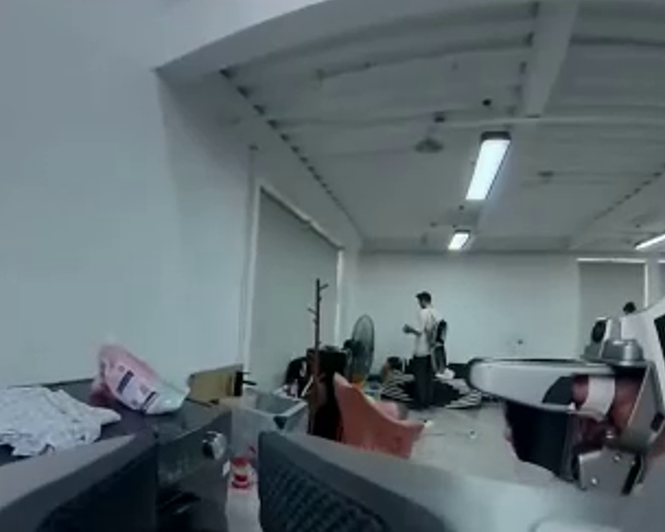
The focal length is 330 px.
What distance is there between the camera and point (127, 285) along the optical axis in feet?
4.135

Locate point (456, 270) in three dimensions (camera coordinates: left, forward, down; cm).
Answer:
(-215.8, 605.4, 6.6)

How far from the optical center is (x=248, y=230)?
2.363 m

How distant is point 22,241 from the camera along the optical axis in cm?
77.7

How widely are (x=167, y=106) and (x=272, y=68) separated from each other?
0.734 m

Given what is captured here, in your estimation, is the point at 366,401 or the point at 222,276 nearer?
the point at 222,276

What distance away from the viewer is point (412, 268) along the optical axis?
6201 mm

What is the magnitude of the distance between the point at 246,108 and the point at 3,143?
167.4 centimetres

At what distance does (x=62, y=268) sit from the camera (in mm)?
932

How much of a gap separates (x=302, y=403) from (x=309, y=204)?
228.9 centimetres

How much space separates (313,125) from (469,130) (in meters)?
1.202

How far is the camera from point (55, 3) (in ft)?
2.658

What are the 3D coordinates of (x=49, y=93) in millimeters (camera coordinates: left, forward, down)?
(982, 842, -689)

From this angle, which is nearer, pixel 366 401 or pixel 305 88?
pixel 305 88

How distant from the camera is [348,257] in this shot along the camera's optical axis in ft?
19.310

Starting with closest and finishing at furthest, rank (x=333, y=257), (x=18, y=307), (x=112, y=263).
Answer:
(x=18, y=307) → (x=112, y=263) → (x=333, y=257)

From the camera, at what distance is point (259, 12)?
4.128 ft

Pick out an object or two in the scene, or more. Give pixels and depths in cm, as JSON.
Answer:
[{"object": "black cabinet", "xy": [123, 425], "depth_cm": 53.4}]
